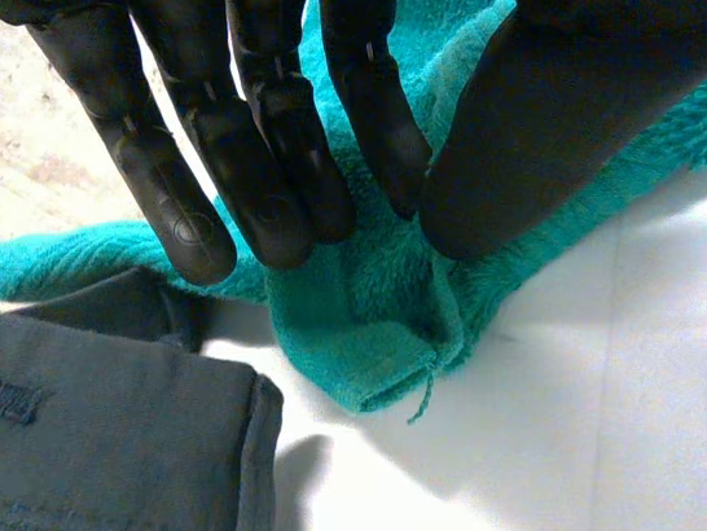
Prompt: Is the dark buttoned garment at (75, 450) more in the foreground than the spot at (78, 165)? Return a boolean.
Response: True

